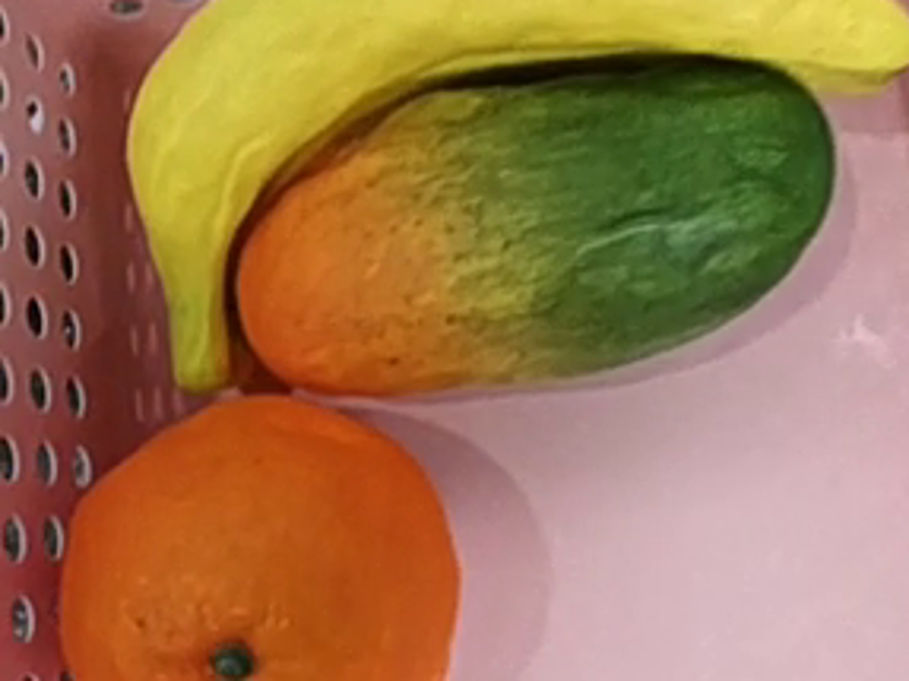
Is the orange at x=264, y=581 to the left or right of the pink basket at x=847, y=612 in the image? Left
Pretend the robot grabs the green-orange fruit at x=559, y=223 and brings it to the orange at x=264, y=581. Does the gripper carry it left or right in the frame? Left
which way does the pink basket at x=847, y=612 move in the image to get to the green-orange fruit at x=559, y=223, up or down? Up
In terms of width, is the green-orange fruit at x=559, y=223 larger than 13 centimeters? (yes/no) No
